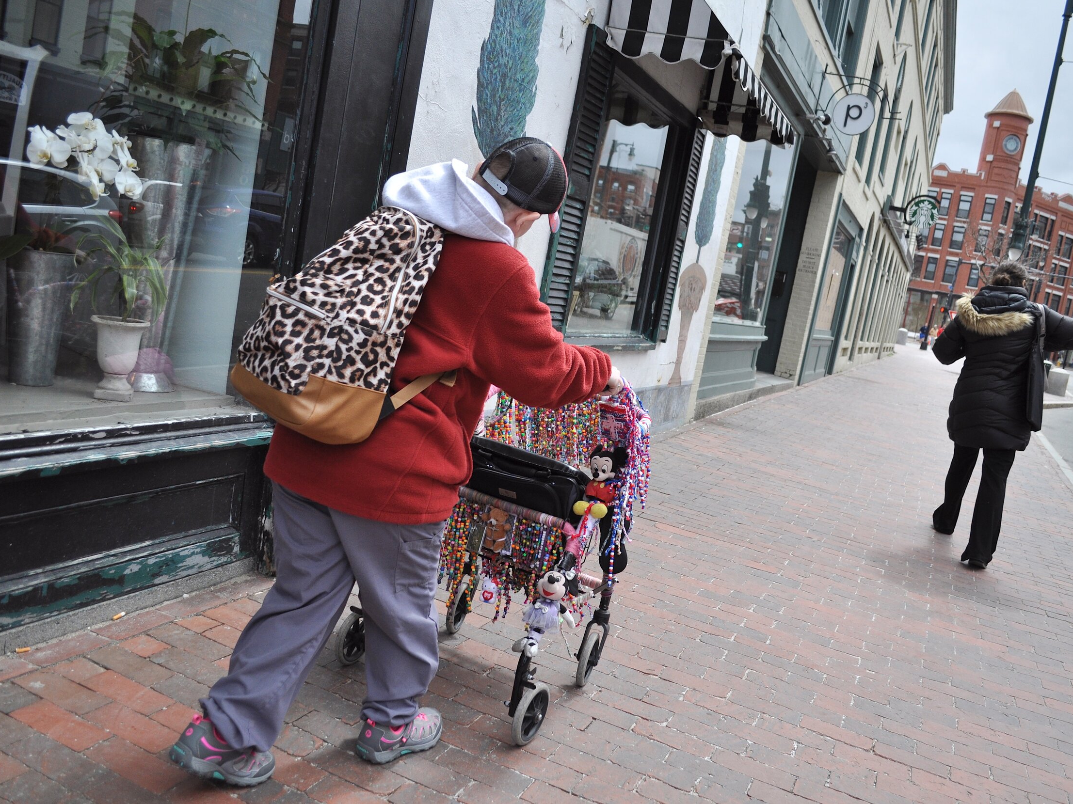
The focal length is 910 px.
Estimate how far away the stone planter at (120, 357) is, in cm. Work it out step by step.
Opposite edges: (119, 316), (119, 401)
Actual span ≈ 33.7 cm
Span in pixels = 401 − 316 = 85 px
Distance from the camera = focal length × actual span / span in pixels = 910 × 33.7 / 85 = 360.8 cm
